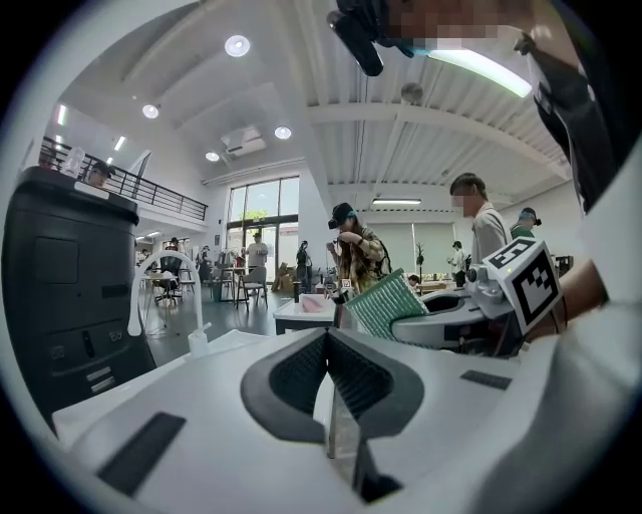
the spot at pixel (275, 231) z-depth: 17 ft
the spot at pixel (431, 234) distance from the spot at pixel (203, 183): 29 ft
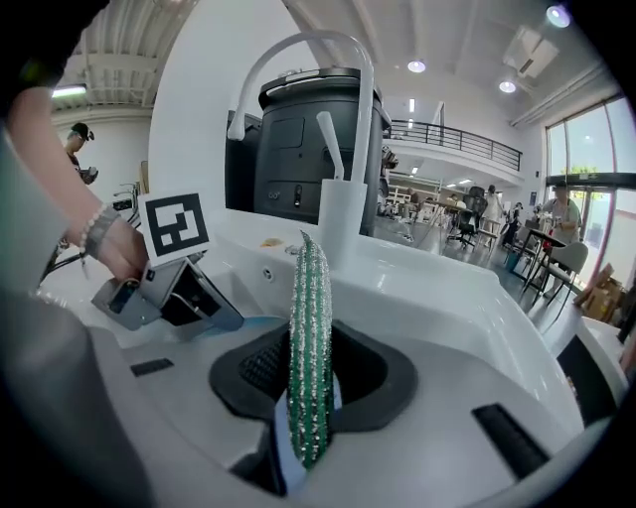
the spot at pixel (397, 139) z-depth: 13 ft
